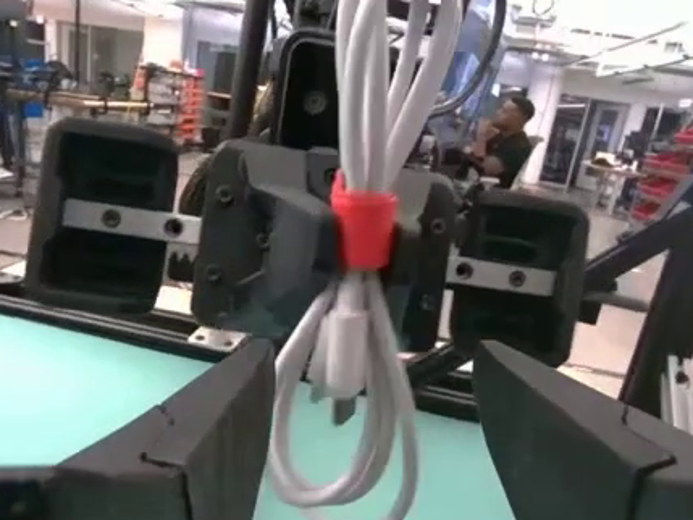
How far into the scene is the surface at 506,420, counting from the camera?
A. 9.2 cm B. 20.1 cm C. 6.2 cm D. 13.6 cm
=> A.
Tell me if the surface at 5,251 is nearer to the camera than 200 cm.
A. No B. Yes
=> A.
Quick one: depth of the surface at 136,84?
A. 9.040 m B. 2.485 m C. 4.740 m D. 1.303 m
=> C.
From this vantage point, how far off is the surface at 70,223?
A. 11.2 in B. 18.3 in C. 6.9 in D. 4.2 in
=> C.
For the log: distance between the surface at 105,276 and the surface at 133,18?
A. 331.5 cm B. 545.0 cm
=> B.
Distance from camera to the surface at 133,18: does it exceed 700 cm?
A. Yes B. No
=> B.
